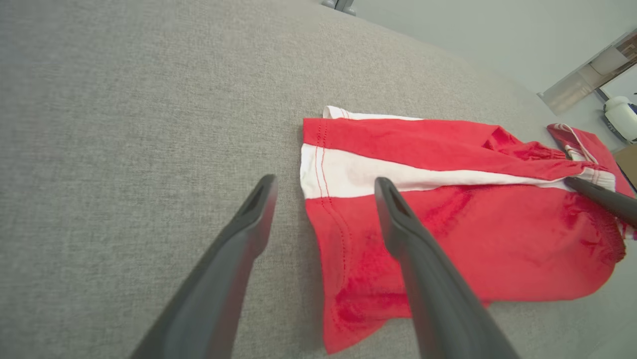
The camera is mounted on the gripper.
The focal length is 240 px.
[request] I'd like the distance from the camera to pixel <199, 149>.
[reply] around 15.3 cm
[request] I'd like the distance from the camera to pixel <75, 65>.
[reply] around 14.8 cm
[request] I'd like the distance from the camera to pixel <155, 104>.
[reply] around 15.5 cm
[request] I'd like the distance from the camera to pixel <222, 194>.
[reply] around 14.6 cm
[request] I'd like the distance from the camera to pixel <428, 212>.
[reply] around 17.3 cm
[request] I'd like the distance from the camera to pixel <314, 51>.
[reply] around 25.0 cm
